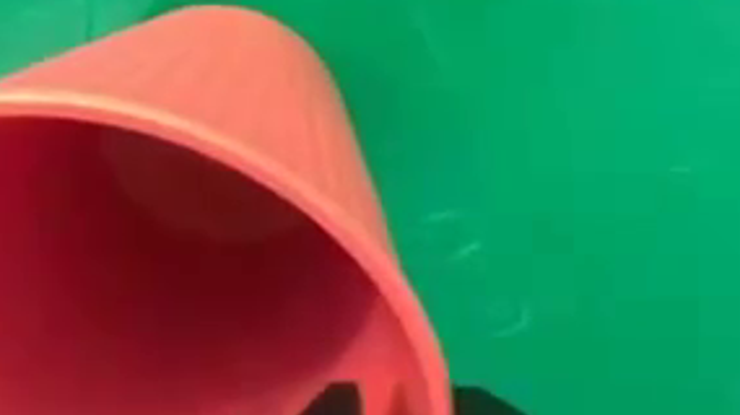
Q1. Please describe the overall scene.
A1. A coral-red, cup-like container lies on its side on a plain green surface, with its open end facing the camera. Two dark gripper tips appear at the bottom edge, on either side of the container's rim. A few pale marks or glints are visible on the green surface.

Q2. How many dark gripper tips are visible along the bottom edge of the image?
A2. There are two dark gripper tips visible along the bottom edge.

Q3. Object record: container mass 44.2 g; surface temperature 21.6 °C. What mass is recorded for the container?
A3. The recorded mass of the container is 44.2 g.

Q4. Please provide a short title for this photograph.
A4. Tipped container beside gripper tips

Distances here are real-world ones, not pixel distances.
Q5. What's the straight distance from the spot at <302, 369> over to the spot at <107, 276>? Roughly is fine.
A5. Somewhere around 5 centimetres.

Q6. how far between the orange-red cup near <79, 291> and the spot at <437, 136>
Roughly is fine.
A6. They're about 9 centimetres apart.

